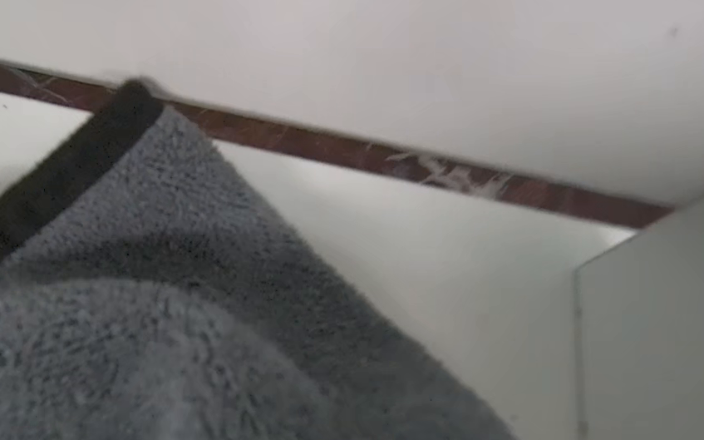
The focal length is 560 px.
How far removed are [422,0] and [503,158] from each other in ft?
0.139

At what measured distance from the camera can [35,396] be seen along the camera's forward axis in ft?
0.265

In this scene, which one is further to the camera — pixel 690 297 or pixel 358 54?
pixel 690 297

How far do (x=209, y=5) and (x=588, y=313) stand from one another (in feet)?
0.354

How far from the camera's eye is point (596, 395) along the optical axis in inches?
5.48

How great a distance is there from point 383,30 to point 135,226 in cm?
5.5

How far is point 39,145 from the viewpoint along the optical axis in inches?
4.94

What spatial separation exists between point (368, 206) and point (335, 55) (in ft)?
0.156

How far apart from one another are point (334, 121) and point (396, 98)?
0.013m

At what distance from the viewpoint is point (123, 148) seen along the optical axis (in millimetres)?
110

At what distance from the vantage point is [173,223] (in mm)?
109

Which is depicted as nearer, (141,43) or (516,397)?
(141,43)

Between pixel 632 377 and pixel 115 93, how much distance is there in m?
0.120

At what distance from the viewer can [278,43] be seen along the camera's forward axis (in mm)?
103

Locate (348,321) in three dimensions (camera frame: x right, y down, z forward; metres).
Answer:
(-0.001, 0.018, 0.111)

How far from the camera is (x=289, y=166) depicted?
14.2 cm

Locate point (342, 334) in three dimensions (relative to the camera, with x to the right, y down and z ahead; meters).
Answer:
(-0.002, 0.020, 0.108)

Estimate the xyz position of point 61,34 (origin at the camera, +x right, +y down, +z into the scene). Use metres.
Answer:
(-0.055, -0.034, 0.101)

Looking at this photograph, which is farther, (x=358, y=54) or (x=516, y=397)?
(x=516, y=397)

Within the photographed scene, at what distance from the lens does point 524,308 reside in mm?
150

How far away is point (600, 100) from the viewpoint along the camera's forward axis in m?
0.112
